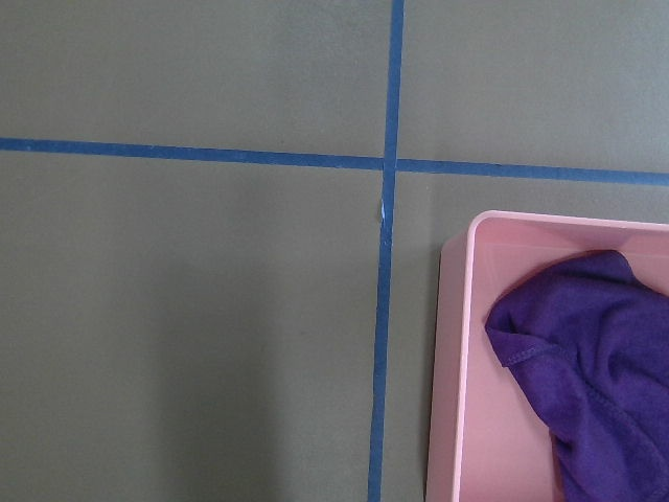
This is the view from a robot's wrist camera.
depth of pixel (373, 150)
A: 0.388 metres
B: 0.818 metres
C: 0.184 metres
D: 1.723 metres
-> A: 0.388 metres
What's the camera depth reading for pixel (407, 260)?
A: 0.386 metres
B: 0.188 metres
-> A: 0.386 metres
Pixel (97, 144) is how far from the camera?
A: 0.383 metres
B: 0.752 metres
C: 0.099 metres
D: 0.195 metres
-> A: 0.383 metres
